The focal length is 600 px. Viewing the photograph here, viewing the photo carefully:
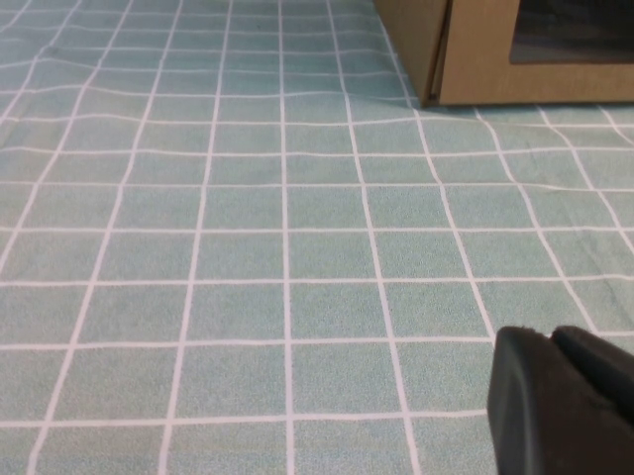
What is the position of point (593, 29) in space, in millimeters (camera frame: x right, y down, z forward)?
(191, -149, 422)

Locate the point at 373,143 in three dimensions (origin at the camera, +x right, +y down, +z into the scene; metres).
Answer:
(0.037, -0.067, 0.401)

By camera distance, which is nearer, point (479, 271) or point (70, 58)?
point (479, 271)

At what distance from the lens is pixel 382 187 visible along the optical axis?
0.365 m

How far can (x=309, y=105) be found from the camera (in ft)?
1.440

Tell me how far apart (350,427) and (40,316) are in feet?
0.498

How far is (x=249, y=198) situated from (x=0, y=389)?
162mm

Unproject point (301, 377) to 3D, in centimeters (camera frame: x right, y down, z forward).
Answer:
(-0.7, 5.7, 25.8)

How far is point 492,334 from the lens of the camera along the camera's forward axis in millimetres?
279

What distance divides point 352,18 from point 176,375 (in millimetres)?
419

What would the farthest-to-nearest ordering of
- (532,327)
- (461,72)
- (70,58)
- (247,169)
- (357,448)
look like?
(70,58) → (461,72) → (247,169) → (532,327) → (357,448)

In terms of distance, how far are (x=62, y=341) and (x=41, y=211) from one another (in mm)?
100

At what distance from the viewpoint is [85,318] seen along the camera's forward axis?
280 millimetres

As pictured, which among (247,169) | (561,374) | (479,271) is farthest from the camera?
(247,169)

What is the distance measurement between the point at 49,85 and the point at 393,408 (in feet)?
1.166

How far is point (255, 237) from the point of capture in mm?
327

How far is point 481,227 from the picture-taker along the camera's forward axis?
1.109 ft

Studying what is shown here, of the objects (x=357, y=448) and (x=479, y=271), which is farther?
(x=479, y=271)

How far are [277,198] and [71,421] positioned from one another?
0.166m

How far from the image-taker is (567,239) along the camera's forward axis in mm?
332

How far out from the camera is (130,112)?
423mm

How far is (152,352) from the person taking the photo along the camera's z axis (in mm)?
266

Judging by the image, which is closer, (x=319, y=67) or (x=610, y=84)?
(x=610, y=84)
